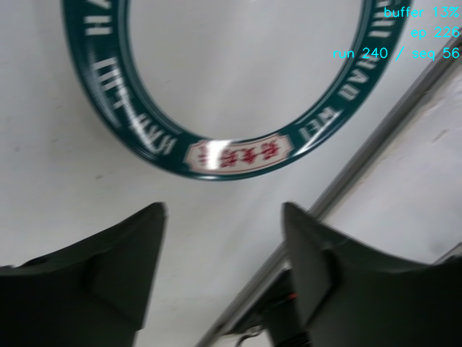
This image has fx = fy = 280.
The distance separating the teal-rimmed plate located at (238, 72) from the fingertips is 8.4cm.
